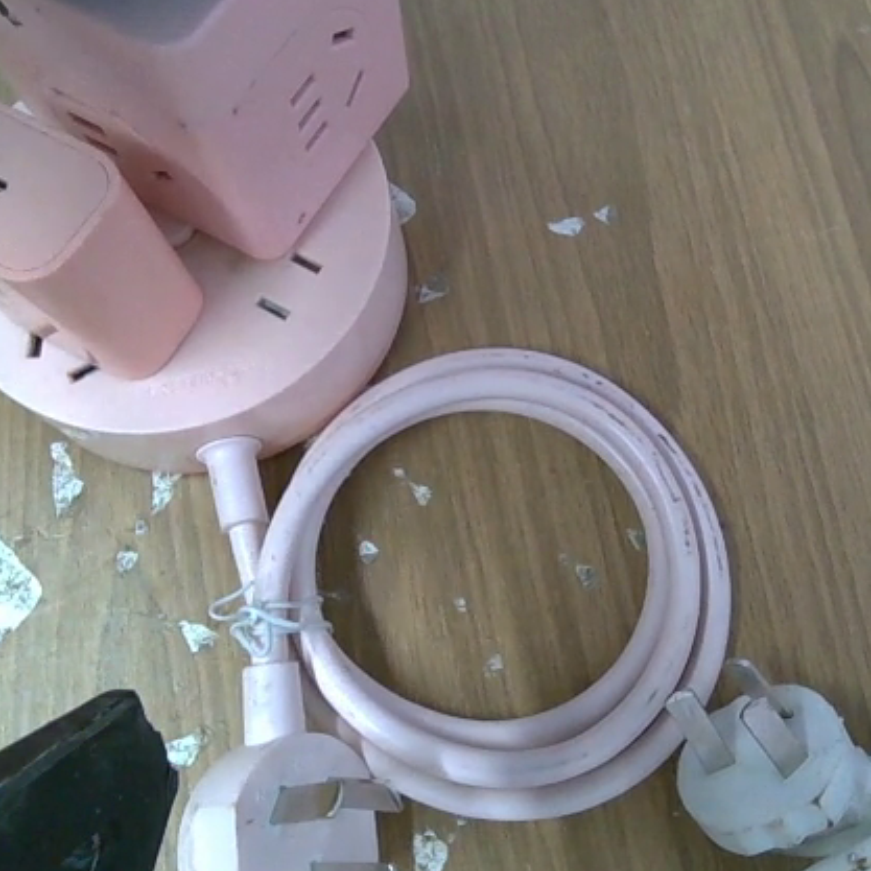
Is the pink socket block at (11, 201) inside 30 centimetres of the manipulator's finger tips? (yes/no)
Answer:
Yes
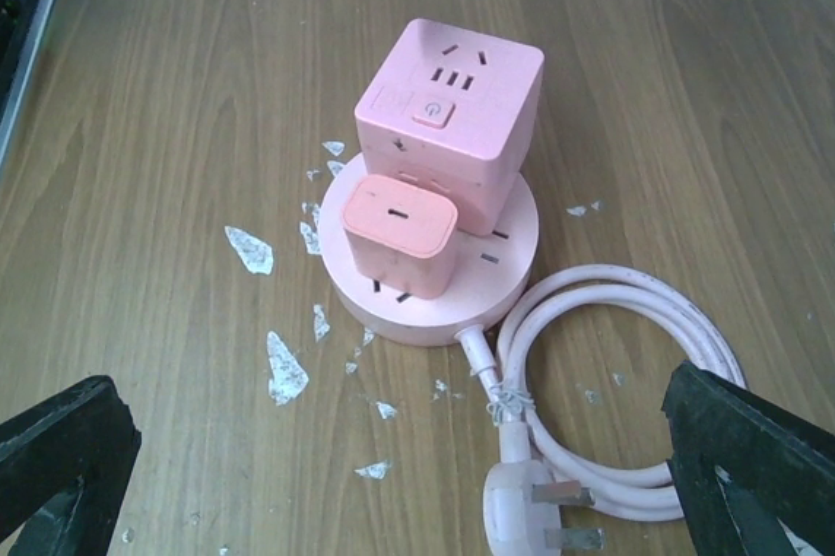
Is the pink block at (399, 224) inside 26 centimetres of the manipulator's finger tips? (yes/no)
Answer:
Yes
